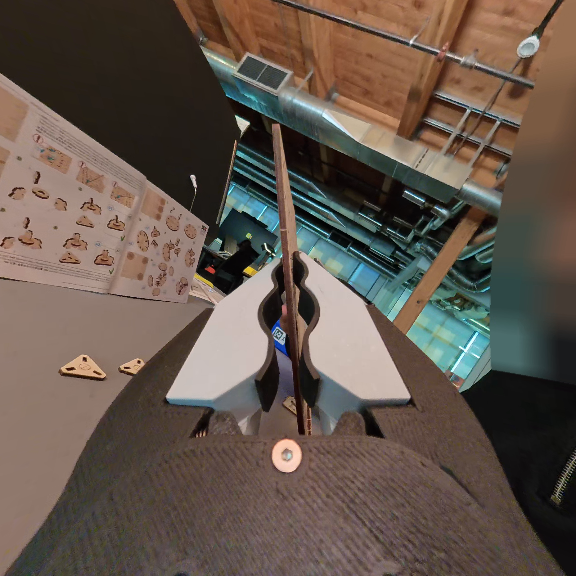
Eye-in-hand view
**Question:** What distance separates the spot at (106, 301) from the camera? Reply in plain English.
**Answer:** The estimated depth of the spot at (106, 301) from the camera is 0.3 m.

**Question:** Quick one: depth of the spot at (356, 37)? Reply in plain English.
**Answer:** The camera is separated from the spot at (356, 37) by 2.6 m.

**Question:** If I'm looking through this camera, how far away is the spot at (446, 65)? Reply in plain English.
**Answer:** The camera's distance to the spot at (446, 65) comes out to 2.3 m.

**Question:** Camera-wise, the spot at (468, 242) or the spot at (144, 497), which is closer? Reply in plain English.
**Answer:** Looking at the spot at (468, 242) and the spot at (144, 497), the camera sits closer to the spot at (144, 497).

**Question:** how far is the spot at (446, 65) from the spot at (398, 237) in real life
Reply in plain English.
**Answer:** The straight-line distance between the spot at (398, 237) and the spot at (446, 65) is 2.6 m.

